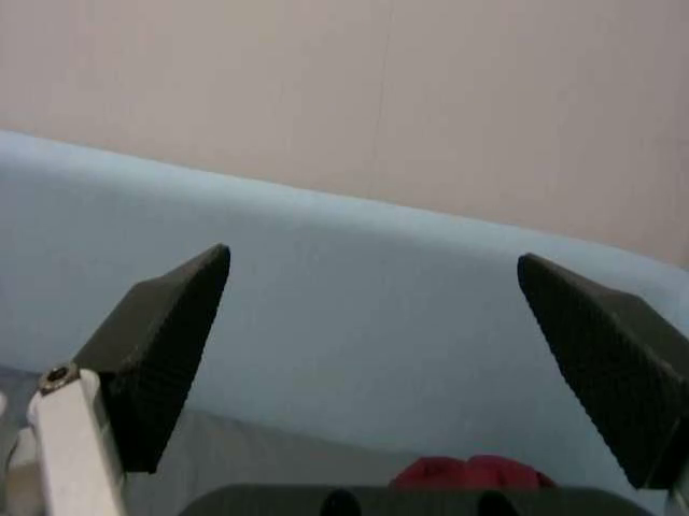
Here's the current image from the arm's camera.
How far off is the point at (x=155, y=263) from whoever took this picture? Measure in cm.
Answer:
40.2
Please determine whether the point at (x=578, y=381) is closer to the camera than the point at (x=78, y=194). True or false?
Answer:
True.
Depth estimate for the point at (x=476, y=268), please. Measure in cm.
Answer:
37.5
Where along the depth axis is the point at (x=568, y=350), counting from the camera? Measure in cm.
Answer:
9.8
